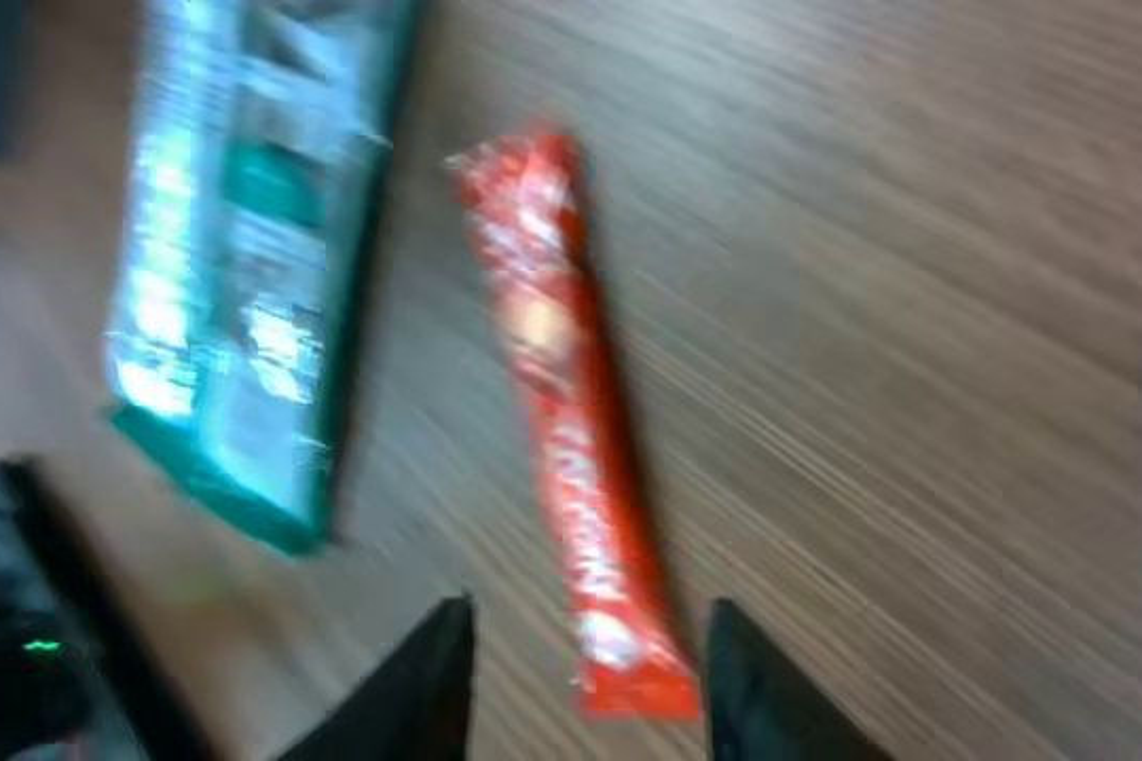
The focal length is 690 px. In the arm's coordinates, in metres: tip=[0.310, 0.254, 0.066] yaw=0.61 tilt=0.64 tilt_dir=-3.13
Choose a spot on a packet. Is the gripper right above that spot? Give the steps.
Packet: at (519, 172)
Where the gripper would land: (763, 504)
Gap right in the picture ≈ -0.067 m
Gap up in the picture ≈ 0.082 m
Picture right, in the arm's axes = (cos(yaw), sin(yaw)) = (cos(0.61), sin(0.61)) = (0.820, 0.573)
Picture up, in the arm's axes = (-sin(yaw), cos(yaw)) = (-0.573, 0.820)
Move = gap right × picture right + gap up × picture up = -0.067 × (0.820, 0.573) + 0.082 × (-0.573, 0.820) = (-0.102, 0.029) m
Target = tip + move = (0.310, 0.254) + (-0.102, 0.029) = (0.208, 0.283) m
Distance to move = √((-0.102)² + 0.029²) = 0.106 m
Lined up (within 0.02 m)? 0.106 ≥ 0.02, so no
